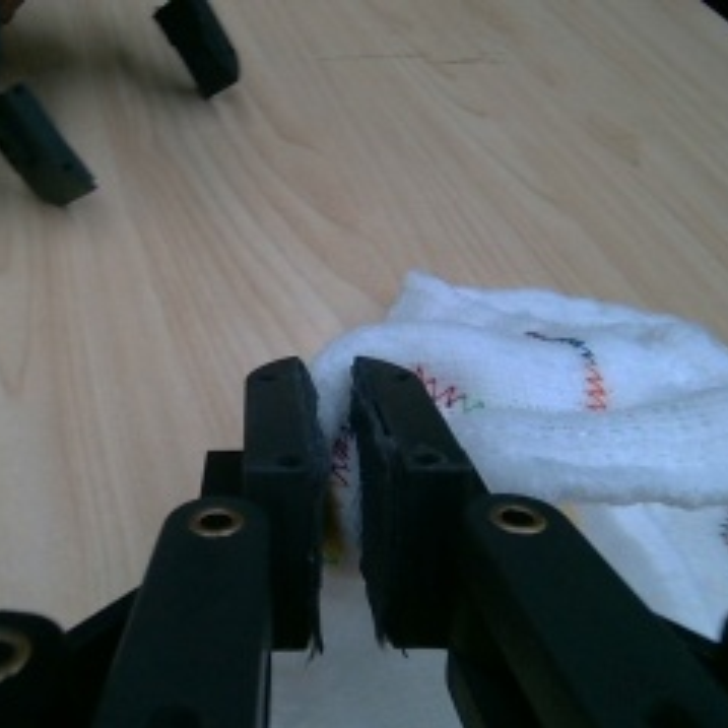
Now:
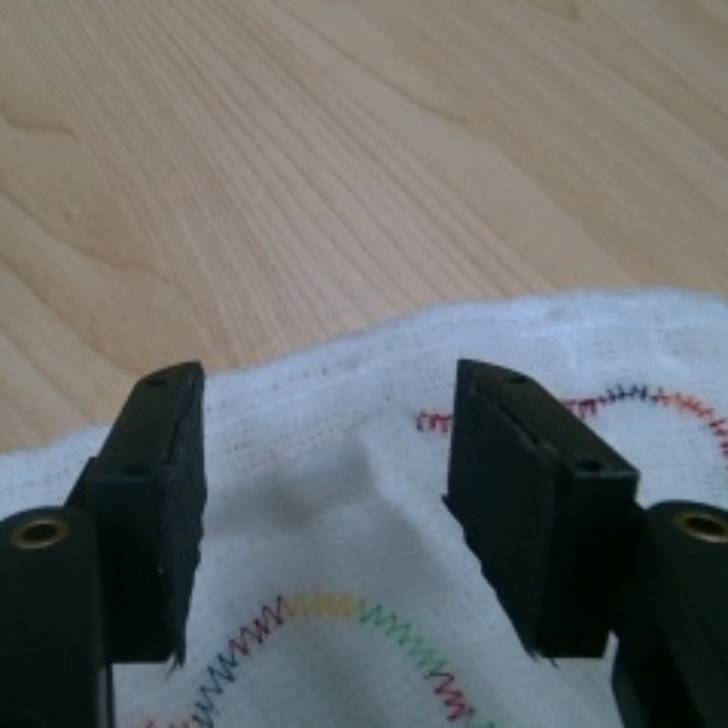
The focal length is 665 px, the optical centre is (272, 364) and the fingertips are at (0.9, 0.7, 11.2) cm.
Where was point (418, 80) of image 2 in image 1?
[533, 176]
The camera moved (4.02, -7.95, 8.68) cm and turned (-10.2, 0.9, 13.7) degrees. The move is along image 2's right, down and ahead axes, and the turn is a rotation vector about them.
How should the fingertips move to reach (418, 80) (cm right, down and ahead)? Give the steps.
In image 1: (533, 176)
Lens distortion: small
With the camera's turn undone = (533, 176) rotated by (10.2, -0.9, -13.7) degrees = (471, -19)
Disparity in y = -19 − 80 = -99 px
Pixels from centre = -19 − 364 = -383 px
Depth = (focal length × move down − pixels from centre × move ahead) / disparity = (665 × (-7.95) − (-383) × 8.68) / (-99) = (-5286.75 − (-3324.44)) / (-99) = -1962.31 / (-99) = 19.8 cm
Right of the camera = (x − centre x) × depth / focal length = (418 − 272) × 19.8 / 665 = 4.3 cm
Down from the camera = (y − centre y) × depth / focal length = (80 − 364) × 19.8 / 665 = -8.5 cm
Offset = (right, down, depth) − fingertips = (4.3, -8.5, 19.8) − (0.9, 0.7, 11.2) = (3.4, -9.2, 8.6) cm
Would closing now pinch that exact spot? no
